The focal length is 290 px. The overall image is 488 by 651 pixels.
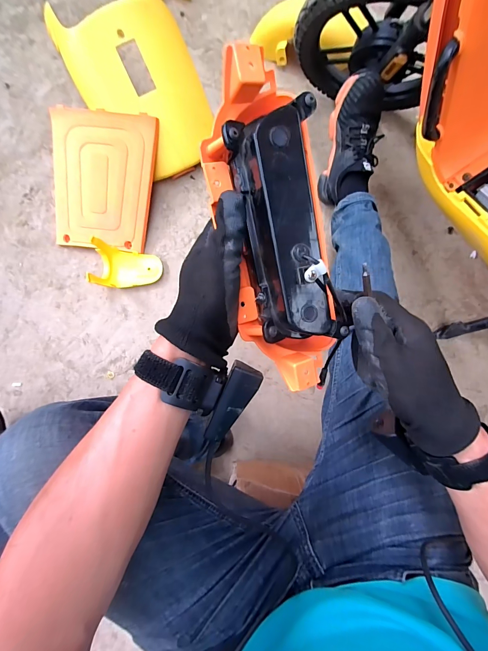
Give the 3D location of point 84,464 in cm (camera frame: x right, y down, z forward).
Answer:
(-11.2, 9.7, 20.6)

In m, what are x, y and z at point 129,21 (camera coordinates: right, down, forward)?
(-0.257, -0.686, 0.665)

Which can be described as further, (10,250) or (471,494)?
(10,250)

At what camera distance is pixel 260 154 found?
0.22 m

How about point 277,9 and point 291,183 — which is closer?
point 291,183

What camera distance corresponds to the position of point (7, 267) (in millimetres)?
782

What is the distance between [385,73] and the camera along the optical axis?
1.920 ft

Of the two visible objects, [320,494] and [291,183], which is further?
[320,494]

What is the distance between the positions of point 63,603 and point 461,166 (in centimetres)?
76.4

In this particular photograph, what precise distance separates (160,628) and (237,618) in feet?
0.26

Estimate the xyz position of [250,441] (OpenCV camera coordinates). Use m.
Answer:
(0.016, 0.273, 0.696)

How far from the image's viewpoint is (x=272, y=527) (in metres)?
0.35

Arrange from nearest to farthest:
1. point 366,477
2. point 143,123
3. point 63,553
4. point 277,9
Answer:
point 63,553 < point 366,477 < point 143,123 < point 277,9

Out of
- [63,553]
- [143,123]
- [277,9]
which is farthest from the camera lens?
[277,9]

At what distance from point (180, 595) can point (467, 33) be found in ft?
2.34

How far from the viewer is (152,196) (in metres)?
0.77

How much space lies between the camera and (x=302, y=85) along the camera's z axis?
0.84m

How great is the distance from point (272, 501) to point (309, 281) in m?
0.42

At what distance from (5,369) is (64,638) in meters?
0.75

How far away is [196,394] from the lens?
22.6cm

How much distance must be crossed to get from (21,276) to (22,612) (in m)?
0.82

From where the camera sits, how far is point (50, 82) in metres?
0.88

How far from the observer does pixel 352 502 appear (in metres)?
0.36
